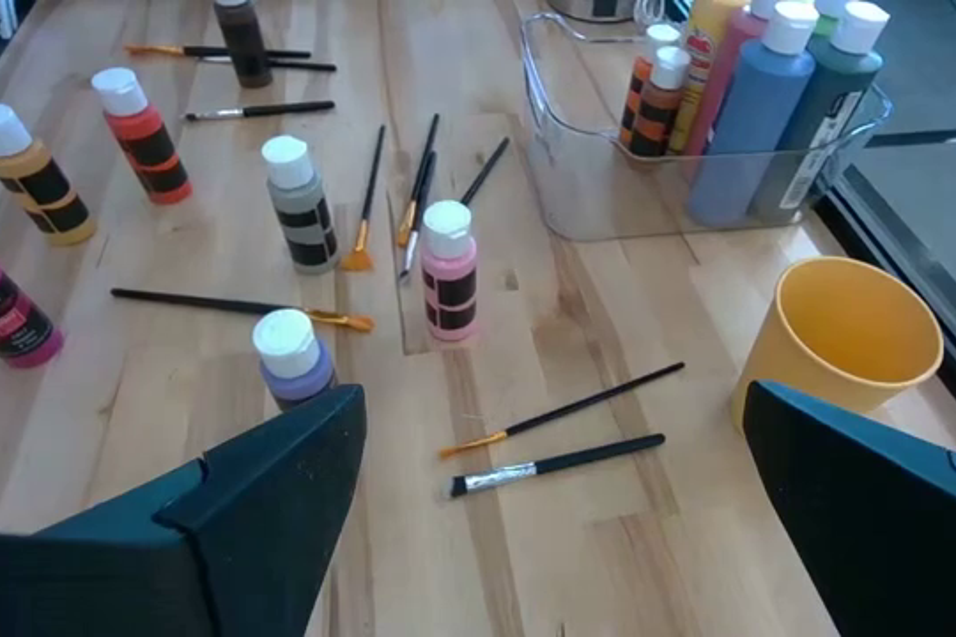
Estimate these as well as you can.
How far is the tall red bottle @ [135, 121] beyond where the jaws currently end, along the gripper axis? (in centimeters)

The tall red bottle @ [135, 121]: 32.5 cm.

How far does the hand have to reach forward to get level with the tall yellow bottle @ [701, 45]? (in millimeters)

About 401 mm, forward only.

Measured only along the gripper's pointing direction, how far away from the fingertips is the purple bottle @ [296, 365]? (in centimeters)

14.7 cm or so.

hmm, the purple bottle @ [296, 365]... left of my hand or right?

Left!

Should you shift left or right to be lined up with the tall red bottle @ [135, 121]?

Left.

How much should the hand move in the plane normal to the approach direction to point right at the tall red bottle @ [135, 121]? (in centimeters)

The in-plane displacement from the gripper axis to the tall red bottle @ [135, 121] amounts to 27.7 cm left and 4.2 cm up.

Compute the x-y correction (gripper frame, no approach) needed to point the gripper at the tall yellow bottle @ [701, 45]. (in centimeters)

Move the gripper 13.6 cm right and 9.6 cm up.

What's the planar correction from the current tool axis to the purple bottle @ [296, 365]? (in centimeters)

The in-plane displacement from the gripper axis to the purple bottle @ [296, 365] amounts to 11.3 cm left and 6.1 cm down.

